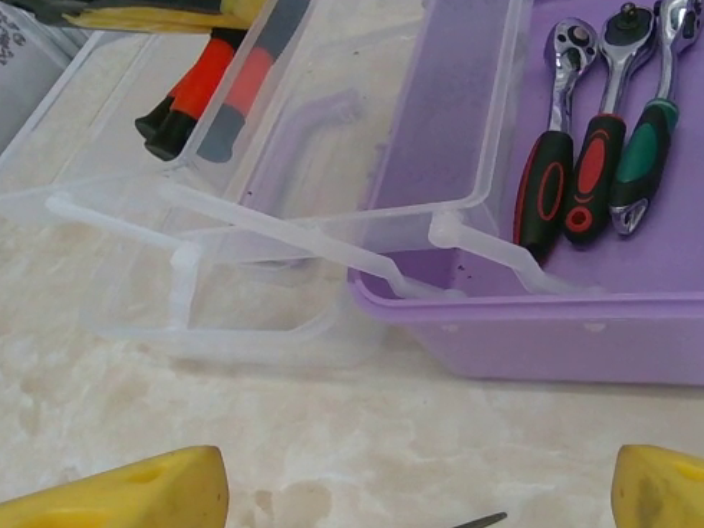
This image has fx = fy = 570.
Query: From the viewpoint of someone looking out from the camera, is the ratchets at (595, 160) on their right or left?
Result: right
Query: To stretch a string straight from the camera to one object, which needs the shorter string, the open tool kit at (647, 333) or the ratchets at (595, 160)?
Result: the open tool kit
Query: The ratchets at (595, 160) would vanish from the frame earliest under a pan in which direction, left or right?
Result: left
